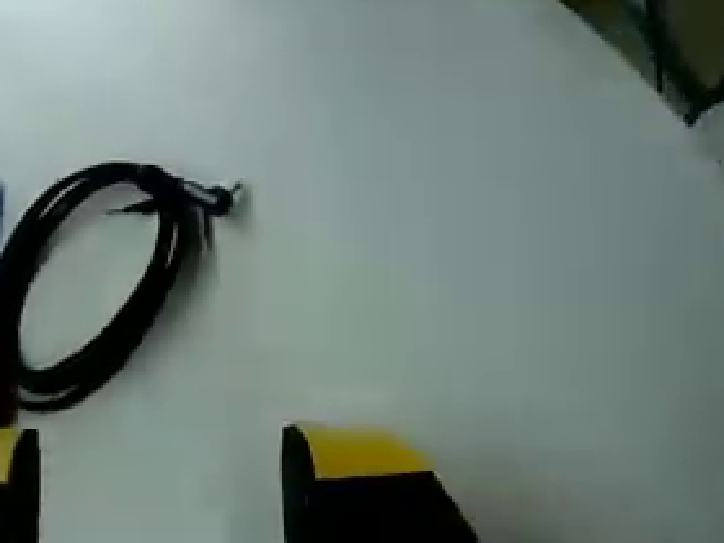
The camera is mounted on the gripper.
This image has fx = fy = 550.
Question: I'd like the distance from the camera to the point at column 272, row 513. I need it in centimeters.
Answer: approx. 15.1 cm

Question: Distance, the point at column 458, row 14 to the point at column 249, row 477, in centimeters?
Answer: approx. 20.2 cm

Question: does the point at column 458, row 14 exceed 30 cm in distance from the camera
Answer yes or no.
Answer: no

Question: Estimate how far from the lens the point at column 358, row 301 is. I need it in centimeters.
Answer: approx. 17.9 cm

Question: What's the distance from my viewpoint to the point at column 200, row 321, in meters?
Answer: approx. 0.199 m

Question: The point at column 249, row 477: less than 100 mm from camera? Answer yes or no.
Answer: no

